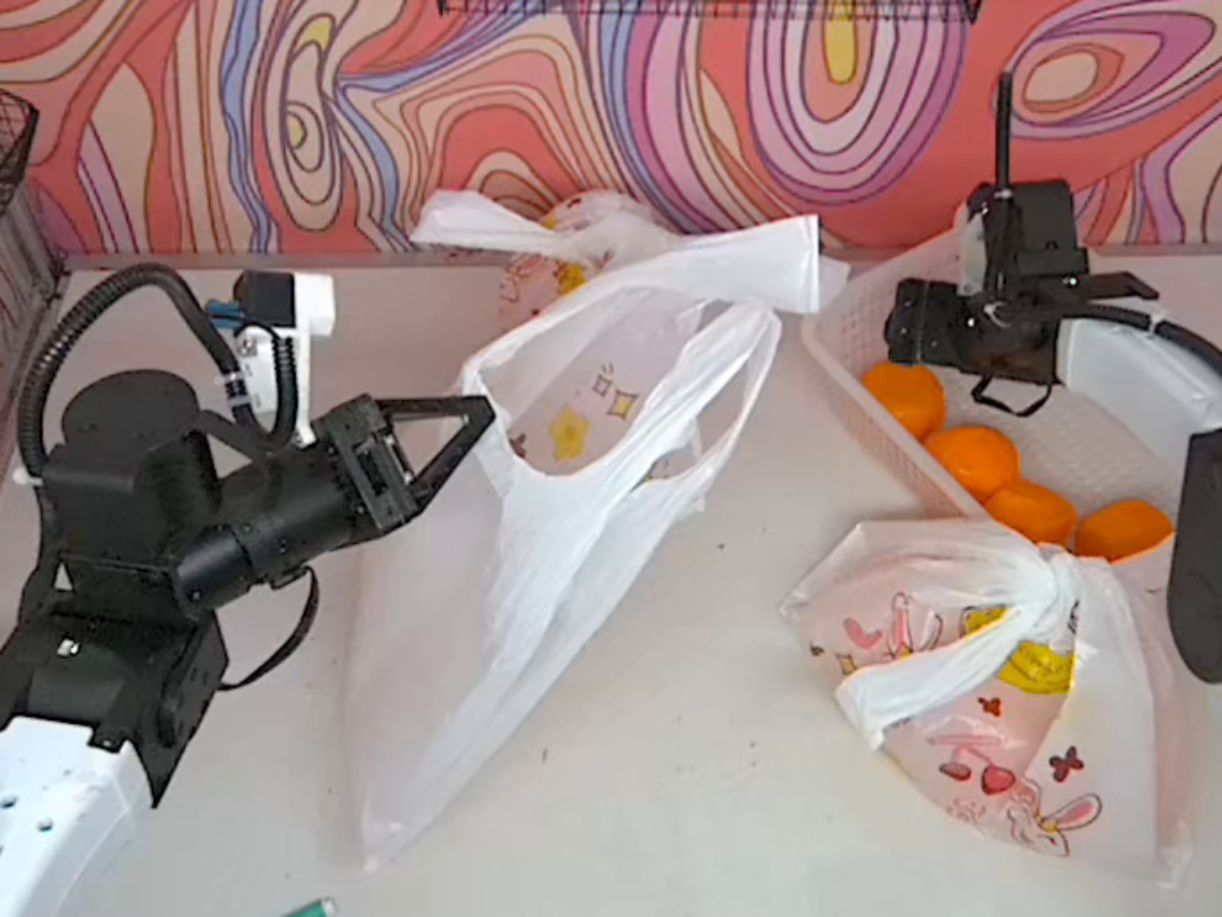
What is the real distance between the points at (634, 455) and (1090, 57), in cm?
70.6
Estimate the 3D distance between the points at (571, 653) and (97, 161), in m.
0.746
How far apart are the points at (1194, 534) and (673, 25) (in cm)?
62.6
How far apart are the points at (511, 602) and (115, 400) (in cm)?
21.9
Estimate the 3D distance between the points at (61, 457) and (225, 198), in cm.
71.7
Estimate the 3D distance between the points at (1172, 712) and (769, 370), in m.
0.406
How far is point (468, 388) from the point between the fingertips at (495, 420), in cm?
2.4
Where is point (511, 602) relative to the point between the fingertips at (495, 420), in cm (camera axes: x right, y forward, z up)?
1.1, -3.6, -9.2
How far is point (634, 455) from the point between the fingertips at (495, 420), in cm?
10.7
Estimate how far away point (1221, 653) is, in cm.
64.1
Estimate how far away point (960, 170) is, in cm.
120.2
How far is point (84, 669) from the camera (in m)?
0.544
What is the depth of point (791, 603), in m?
0.979
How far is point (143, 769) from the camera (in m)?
0.533
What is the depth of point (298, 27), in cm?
108.6
